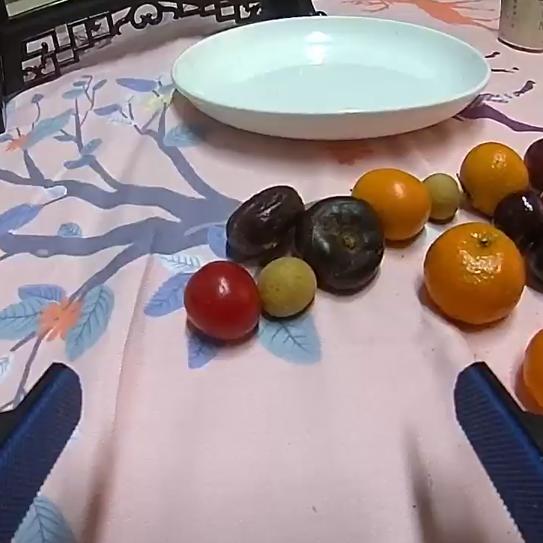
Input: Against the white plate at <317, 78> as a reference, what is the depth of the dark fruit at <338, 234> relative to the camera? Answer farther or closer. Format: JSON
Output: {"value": "closer"}
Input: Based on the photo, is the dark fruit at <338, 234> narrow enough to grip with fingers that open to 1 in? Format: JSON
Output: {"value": false}
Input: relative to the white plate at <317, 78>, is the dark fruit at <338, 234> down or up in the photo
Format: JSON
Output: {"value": "down"}
